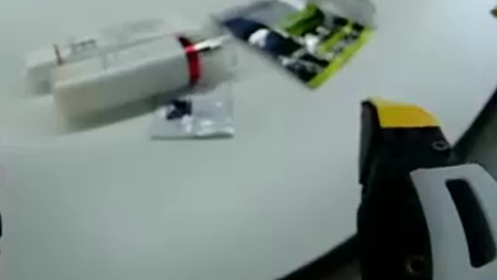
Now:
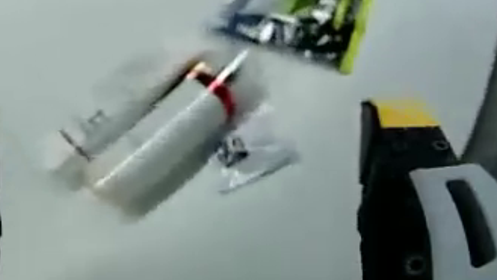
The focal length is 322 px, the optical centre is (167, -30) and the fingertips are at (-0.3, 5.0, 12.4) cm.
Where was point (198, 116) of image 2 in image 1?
[167, 66]
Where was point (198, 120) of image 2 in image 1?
[165, 70]
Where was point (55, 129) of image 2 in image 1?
[50, 43]
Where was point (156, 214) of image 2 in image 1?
[92, 133]
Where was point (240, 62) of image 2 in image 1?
[221, 43]
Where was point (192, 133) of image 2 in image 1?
[155, 79]
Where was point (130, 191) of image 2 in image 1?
[81, 104]
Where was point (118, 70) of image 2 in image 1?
[119, 24]
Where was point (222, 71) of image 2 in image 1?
[201, 42]
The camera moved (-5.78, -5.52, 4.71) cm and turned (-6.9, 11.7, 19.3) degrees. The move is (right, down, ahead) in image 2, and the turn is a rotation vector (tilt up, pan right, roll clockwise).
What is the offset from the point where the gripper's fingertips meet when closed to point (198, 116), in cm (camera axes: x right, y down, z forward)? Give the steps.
Same point in image 1: (167, 66)
Lens distortion: too large to triangulate
Estimated depth: about 22.1 cm
Right of the camera: about 2.3 cm
Down from the camera: about 10.8 cm
From the fingertips = (right, down, depth) - fingertips = (2.3, 10.8, 22.1) - (-0.3, 5.0, 12.4) = (2.6, 5.8, 9.7) cm
Between the fingers? no
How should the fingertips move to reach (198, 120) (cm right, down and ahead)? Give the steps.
Same point in image 1: (165, 70)
Lens distortion: too large to triangulate
Estimated depth: about 22.0 cm
Right of the camera: about 2.3 cm
Down from the camera: about 11.1 cm
From the fingertips = (right, down, depth) - fingertips = (2.3, 11.1, 22.0) - (-0.3, 5.0, 12.4) = (2.6, 6.1, 9.6) cm
Between the fingers? no
